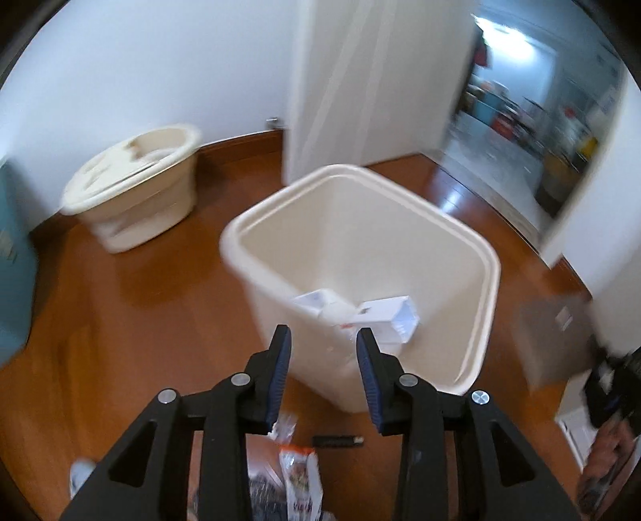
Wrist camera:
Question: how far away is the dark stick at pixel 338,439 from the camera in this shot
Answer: approximately 317 millimetres

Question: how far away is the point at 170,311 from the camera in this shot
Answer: approximately 410 millimetres

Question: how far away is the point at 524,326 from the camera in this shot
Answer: approximately 496 millimetres

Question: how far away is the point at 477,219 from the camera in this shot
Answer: approximately 770 millimetres

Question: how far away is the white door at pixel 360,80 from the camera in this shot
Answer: approximately 559 millimetres

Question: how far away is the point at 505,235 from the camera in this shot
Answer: approximately 749 millimetres

